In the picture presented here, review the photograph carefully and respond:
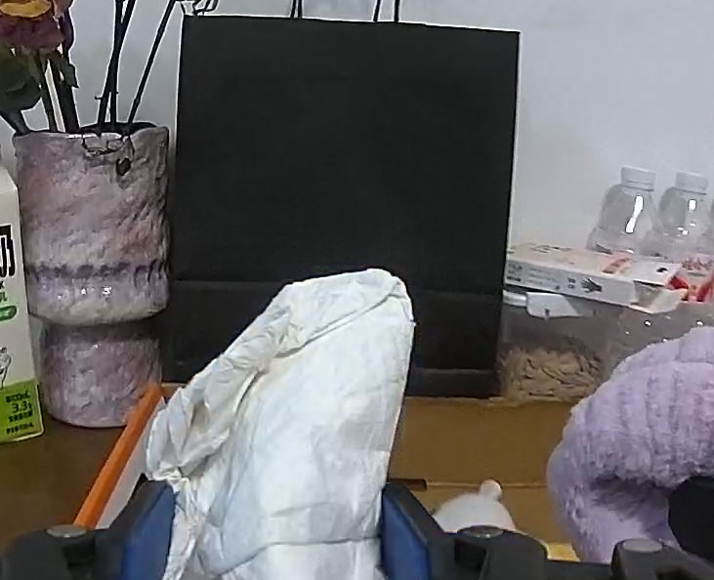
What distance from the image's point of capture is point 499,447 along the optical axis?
50.4 centimetres

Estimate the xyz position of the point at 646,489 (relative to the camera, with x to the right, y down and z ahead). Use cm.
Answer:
(7.2, 4.8, 16.5)

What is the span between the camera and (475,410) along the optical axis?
496 millimetres

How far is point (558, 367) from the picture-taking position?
598 millimetres

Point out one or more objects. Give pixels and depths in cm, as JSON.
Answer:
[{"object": "crumpled white cloth", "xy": [291, 441], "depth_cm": 13.8}, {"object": "black paper bag", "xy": [346, 197], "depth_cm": 53.7}]

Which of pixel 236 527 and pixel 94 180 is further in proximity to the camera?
pixel 94 180

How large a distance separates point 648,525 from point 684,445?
25mm

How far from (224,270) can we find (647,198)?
1.302 ft

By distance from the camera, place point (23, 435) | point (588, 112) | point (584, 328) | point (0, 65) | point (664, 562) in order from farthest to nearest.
point (588, 112)
point (584, 328)
point (23, 435)
point (0, 65)
point (664, 562)

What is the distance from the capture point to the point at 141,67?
599 millimetres

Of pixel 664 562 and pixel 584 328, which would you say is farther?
pixel 584 328

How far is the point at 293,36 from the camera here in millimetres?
510

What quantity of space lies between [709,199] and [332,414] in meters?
0.654

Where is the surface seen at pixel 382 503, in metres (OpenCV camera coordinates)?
(0.005, 0.041, 0.138)

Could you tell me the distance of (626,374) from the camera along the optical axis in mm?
177

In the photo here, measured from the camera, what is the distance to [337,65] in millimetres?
516

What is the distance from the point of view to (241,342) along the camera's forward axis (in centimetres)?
15.7

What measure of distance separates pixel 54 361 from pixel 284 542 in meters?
0.490
